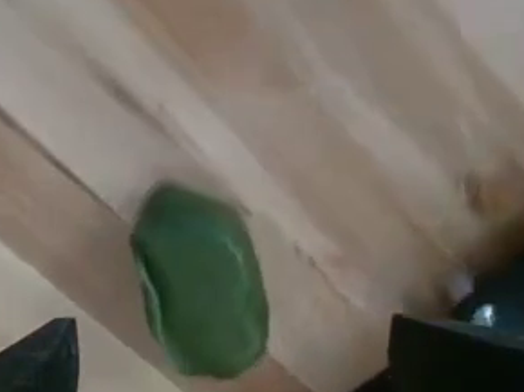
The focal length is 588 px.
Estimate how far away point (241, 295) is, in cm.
20.7
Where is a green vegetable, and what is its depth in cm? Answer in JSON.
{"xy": [201, 281], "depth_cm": 20.5}
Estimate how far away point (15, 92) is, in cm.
21.8
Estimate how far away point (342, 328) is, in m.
0.269
